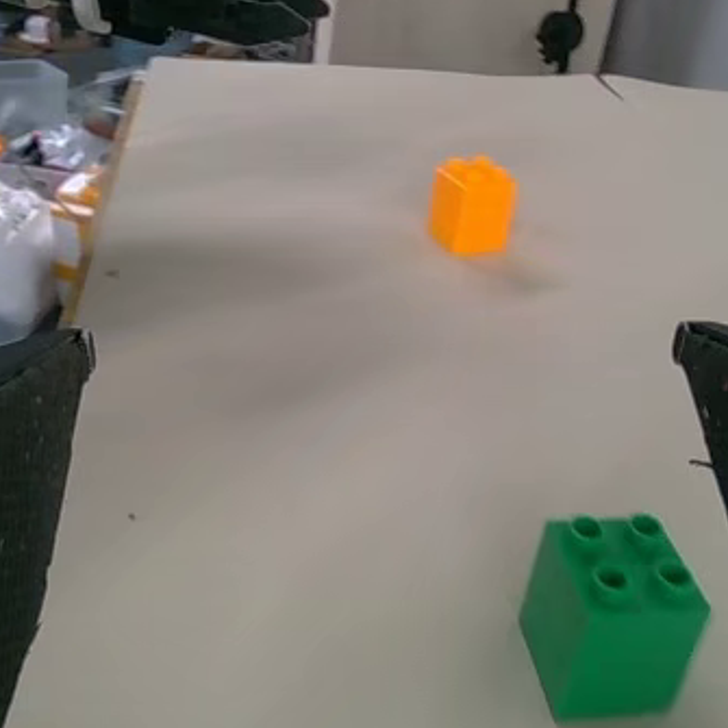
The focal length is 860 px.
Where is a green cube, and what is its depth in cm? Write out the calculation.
Pixel: (616, 611)
Edges: (605, 519), (624, 714)
Apparent span = √((624 − 605)² + (714 − 519)²) = 196 px
Actual span ≈ 4.9 cm
Distance = focal length × actual span / apparent span = 860 × 4.9 / 196 = 21.5 cm
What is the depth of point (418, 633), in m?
0.234
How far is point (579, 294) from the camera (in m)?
0.421
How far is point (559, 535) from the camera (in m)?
0.223
